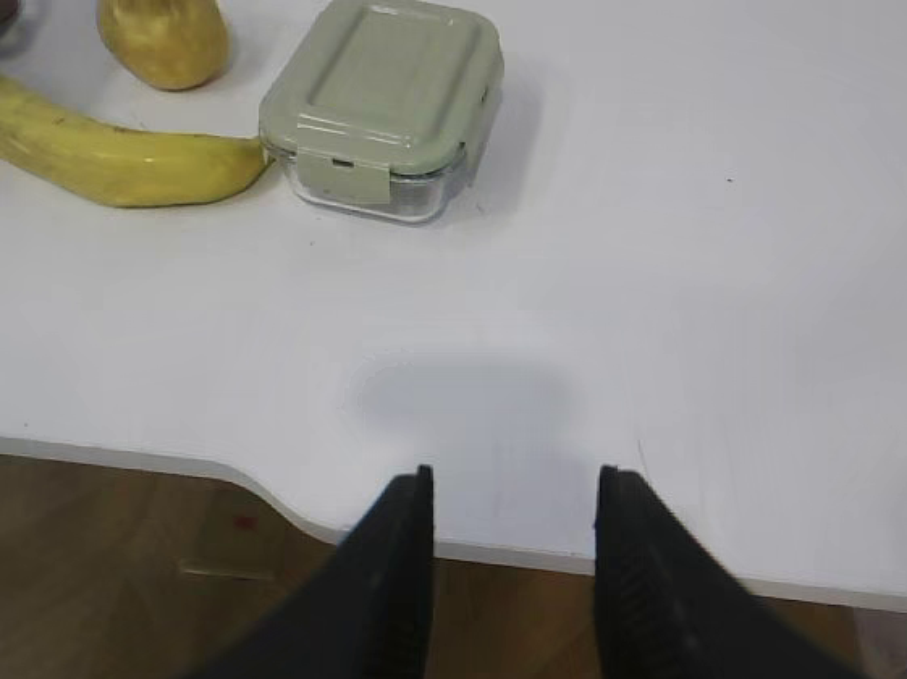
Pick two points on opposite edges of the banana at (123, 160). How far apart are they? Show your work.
Real size ≈ 4.1 cm
Opposite edges: (113, 206), (131, 129)
Apparent size = √((131 − 113)² + (206 − 129)²) = 79 px
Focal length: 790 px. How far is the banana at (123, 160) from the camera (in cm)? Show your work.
Distance from the camera = focal length × real size ÷ apparent size = 790 × 4.1 ÷ 79 = 41.0 cm
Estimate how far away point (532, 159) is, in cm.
47.5
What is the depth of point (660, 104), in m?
0.515
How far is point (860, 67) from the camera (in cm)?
55.9
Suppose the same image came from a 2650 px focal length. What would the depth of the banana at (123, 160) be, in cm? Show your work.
Distance from the camera = focal length × real size ÷ apparent size = 2650 × 4.1 ÷ 79 = 137.5 cm
